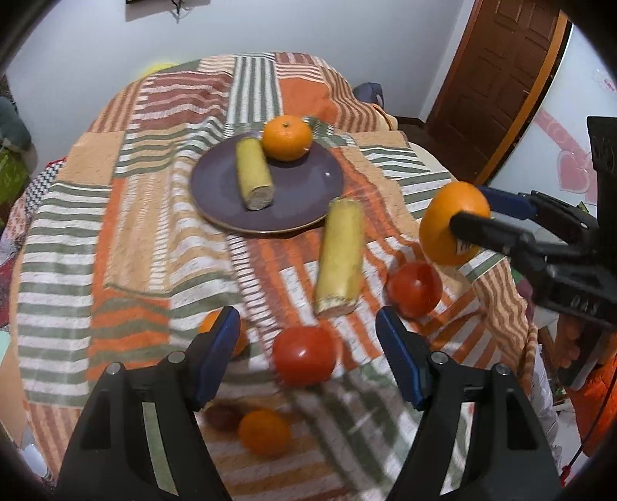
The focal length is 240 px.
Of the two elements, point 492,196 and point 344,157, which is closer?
point 492,196

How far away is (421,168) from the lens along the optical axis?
36.1cm

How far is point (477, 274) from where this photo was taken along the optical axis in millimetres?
244

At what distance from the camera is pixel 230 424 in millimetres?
122

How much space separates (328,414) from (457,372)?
0.346ft

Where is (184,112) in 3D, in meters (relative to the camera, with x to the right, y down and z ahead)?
(-0.215, -0.234, 0.318)

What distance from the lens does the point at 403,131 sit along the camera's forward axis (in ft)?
5.89

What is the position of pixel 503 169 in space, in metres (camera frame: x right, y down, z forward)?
(1.042, -0.425, 0.897)

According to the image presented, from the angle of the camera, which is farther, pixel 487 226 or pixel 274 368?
pixel 274 368

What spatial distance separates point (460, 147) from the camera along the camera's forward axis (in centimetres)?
159.9

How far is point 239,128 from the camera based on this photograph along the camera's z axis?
35.8 cm

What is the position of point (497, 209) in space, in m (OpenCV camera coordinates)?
(0.146, -0.031, 0.139)

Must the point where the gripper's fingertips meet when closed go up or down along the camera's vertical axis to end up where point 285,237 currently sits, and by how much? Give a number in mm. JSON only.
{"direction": "up", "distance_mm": 45}

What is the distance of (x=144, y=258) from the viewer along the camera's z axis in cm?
20.7

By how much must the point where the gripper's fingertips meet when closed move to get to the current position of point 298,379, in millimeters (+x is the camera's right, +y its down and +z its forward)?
(-7, 50, 7)

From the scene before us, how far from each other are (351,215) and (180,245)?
16.7 centimetres

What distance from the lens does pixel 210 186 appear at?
256mm

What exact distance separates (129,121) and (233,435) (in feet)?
1.56

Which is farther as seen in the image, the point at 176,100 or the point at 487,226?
the point at 176,100

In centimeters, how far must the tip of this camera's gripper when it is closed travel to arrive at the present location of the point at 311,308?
6.4

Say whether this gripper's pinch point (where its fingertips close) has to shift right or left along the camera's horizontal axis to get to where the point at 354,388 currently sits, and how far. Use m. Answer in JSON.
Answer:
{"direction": "right", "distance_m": 0.033}

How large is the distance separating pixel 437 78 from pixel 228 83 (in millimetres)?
2077

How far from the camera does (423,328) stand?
18.7cm

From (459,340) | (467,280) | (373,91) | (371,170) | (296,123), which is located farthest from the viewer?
(373,91)

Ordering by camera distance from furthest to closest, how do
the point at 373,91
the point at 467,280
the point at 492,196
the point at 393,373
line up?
the point at 373,91, the point at 467,280, the point at 492,196, the point at 393,373

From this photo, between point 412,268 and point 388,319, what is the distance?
0.346 ft

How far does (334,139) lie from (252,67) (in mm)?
325
